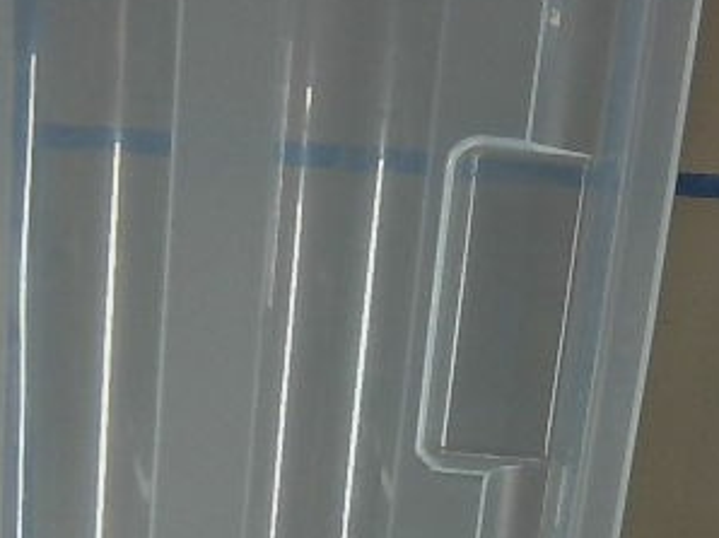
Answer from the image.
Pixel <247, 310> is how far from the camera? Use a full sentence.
The camera sees pixel <247, 310> at a depth of 46.9 cm.
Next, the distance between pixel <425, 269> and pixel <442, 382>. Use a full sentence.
distance from pixel <425, 269> to pixel <442, 382> is roughly 5.1 cm
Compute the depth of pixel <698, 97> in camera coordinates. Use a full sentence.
Pixel <698, 97> has a depth from the camera of 46.4 cm.
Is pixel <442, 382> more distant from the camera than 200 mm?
yes
